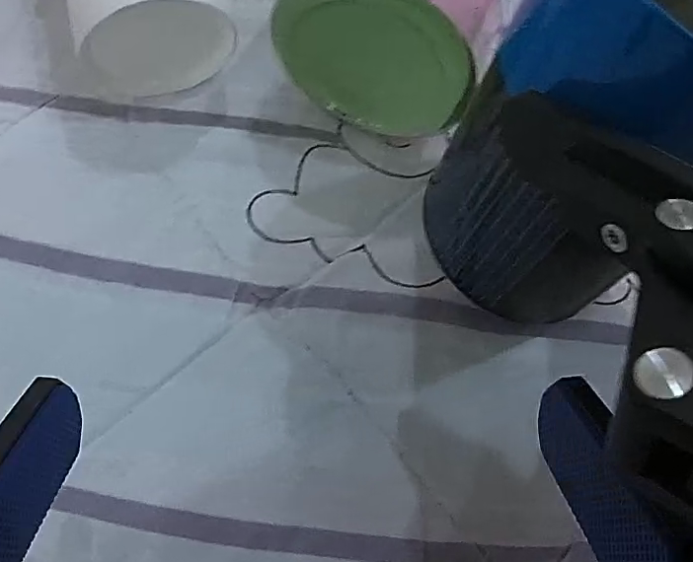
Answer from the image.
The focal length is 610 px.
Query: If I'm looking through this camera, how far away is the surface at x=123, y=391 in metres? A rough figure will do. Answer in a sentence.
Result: The range from the camera to the surface at x=123, y=391 is 0.15 metres.
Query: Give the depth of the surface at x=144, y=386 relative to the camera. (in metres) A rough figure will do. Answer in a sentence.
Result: The camera is separated from the surface at x=144, y=386 by 0.16 metres.
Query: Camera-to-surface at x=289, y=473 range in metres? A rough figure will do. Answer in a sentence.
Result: The range from the camera to the surface at x=289, y=473 is 0.15 metres.
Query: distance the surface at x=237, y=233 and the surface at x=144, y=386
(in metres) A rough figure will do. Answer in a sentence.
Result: Measured in 3D, the distance from the surface at x=237, y=233 to the surface at x=144, y=386 is 0.05 metres.
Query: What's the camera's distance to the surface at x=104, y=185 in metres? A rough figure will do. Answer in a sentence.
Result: Seen from the camera, the surface at x=104, y=185 lies at a depth of 0.18 metres.
